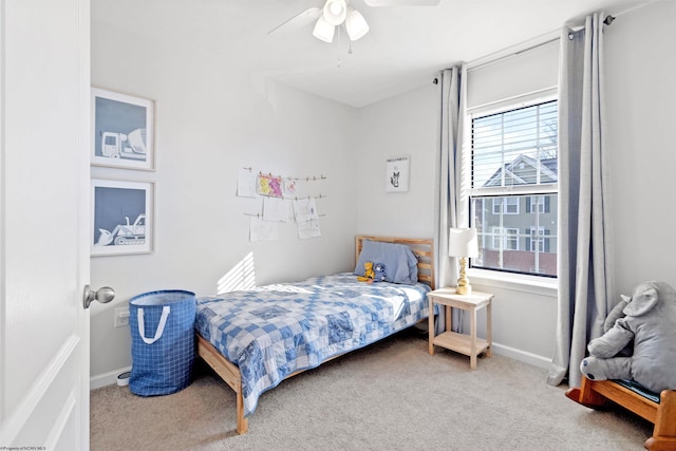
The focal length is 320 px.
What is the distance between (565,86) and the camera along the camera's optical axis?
2.41m

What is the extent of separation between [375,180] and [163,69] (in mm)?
2446

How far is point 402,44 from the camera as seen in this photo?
2.67 m

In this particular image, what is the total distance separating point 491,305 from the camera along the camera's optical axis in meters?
2.96

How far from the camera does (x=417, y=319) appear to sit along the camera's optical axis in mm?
3074

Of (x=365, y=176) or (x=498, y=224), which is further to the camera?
(x=365, y=176)

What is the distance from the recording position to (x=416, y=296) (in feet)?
10.1

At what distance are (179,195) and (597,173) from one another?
320cm

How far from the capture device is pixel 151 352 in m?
2.19

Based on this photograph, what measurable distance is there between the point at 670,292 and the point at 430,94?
256 centimetres

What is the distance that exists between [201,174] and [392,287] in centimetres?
205

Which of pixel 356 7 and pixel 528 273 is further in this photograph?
pixel 528 273

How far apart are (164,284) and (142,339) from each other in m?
0.56

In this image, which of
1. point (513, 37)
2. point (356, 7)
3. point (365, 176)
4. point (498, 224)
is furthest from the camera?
point (365, 176)

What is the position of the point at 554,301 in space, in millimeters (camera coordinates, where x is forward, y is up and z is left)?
(2619, -618, -1754)

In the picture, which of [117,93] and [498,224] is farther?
[498,224]

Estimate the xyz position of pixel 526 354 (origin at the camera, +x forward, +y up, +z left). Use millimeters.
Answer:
(2762, -1104, -1615)

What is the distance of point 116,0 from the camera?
214 centimetres

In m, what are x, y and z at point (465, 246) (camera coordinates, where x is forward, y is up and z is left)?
(2.83, -0.19, -1.12)

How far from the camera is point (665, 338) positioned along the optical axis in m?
1.78

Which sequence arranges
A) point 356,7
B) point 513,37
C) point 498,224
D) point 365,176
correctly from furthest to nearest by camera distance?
1. point 365,176
2. point 498,224
3. point 513,37
4. point 356,7

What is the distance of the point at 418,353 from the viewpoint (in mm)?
2963

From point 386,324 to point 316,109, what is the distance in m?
2.54
